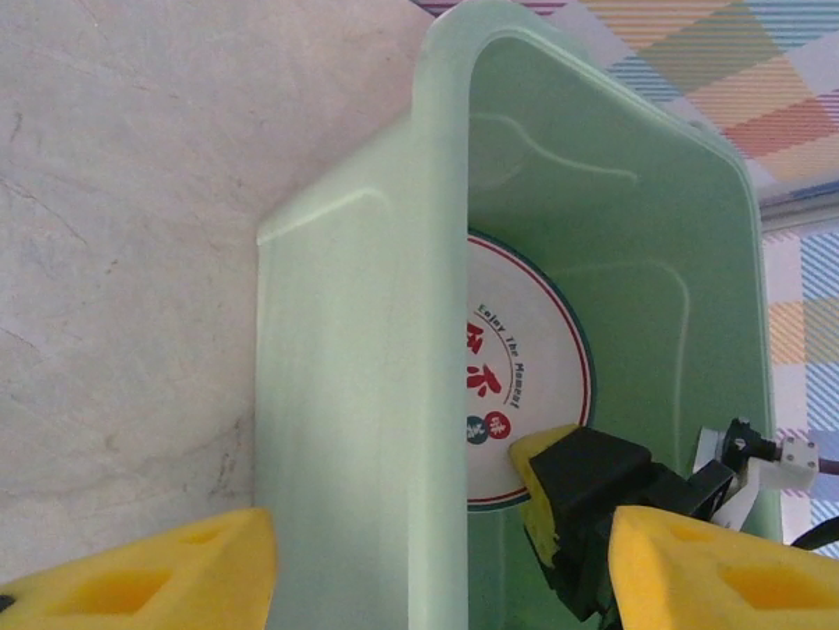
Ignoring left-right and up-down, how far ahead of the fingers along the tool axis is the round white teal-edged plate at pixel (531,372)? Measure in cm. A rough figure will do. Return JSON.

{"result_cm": 19}

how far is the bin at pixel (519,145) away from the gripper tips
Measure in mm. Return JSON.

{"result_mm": 217}

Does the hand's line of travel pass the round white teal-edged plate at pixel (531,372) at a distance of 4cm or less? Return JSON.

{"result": false}

